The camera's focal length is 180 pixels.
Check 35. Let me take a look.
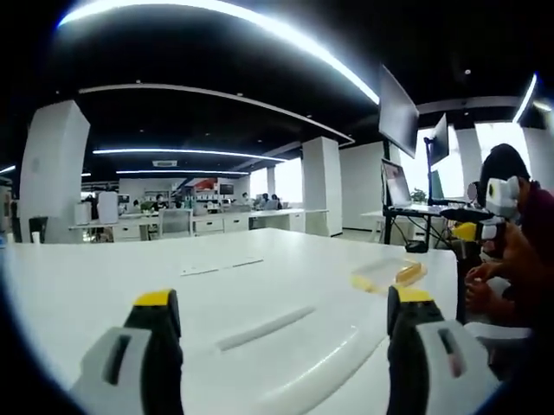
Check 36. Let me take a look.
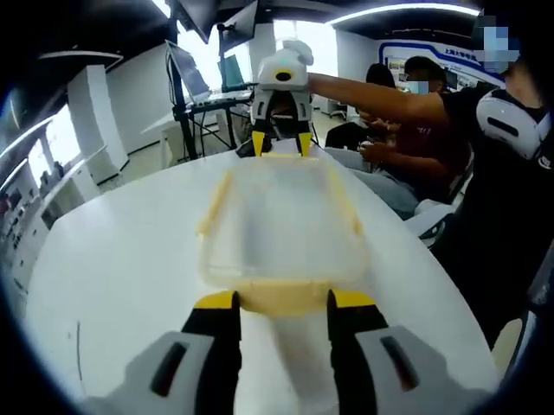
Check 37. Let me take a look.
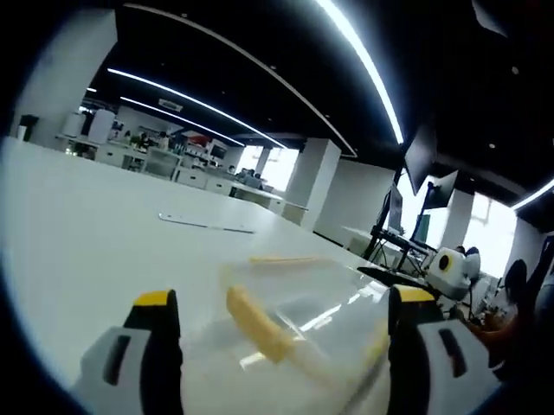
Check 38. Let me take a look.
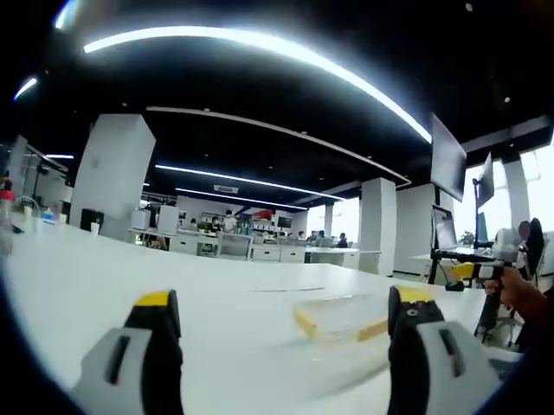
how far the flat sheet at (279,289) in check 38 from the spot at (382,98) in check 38 219.7 centimetres
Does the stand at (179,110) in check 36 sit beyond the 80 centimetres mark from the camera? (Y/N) N
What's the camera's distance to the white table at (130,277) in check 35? 36.6 centimetres
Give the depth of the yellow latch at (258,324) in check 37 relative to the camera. 9.4 centimetres
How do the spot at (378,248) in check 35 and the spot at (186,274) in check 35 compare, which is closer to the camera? the spot at (186,274) in check 35
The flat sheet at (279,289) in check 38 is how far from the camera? 59.6 centimetres
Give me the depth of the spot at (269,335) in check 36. 14.5 centimetres
